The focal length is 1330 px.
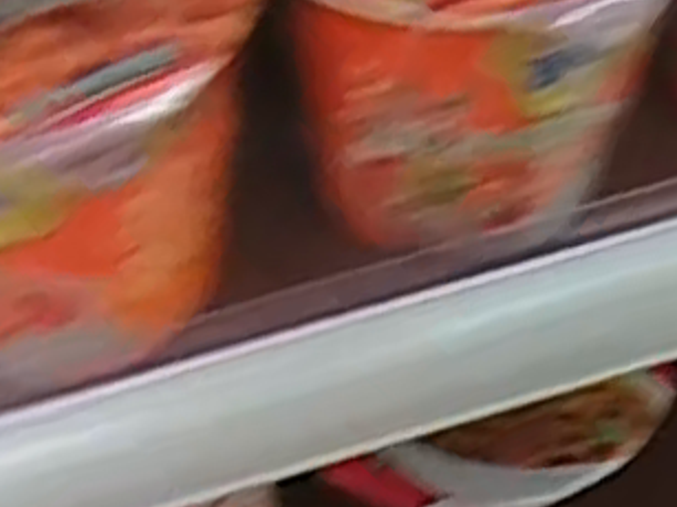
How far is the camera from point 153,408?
35.1cm

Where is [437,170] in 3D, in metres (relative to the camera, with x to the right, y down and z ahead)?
(0.025, -0.021, 0.332)

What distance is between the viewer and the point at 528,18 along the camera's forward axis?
27.9 cm

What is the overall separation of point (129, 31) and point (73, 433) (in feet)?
0.373

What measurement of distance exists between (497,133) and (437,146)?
1.6cm

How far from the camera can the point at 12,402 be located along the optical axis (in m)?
0.331

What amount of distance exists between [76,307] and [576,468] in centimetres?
30.4

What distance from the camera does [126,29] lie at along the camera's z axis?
0.282 m

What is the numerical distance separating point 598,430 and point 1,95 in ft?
1.210

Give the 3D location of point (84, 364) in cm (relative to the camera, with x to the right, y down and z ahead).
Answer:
(-6.2, 2.7, 32.8)

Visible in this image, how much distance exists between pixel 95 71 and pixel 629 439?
36.4 cm

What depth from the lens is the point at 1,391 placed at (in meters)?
0.329

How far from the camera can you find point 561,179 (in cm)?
34.6

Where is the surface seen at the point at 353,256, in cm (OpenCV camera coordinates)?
(0.4, 0.1, 37.4)

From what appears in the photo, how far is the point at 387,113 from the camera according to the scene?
323 millimetres

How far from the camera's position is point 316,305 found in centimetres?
34.9

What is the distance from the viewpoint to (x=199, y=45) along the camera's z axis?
280mm
